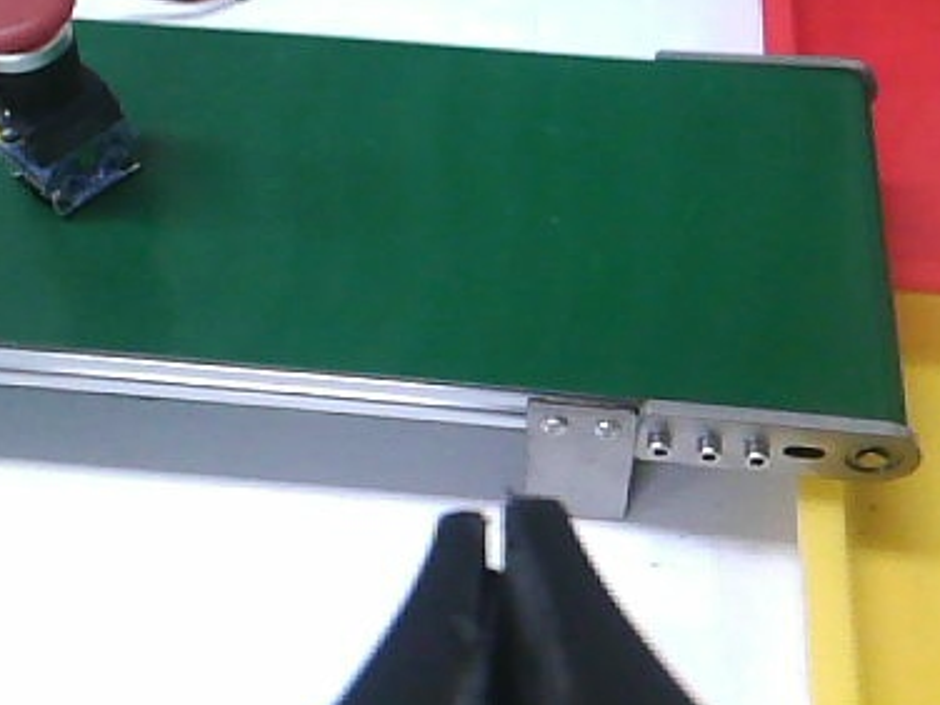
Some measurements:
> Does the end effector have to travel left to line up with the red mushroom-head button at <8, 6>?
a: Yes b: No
a
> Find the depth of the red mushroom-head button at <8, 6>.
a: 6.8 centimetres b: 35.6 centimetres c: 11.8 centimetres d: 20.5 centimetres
b
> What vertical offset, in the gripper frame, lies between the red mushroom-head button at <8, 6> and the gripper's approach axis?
1.6 centimetres up.
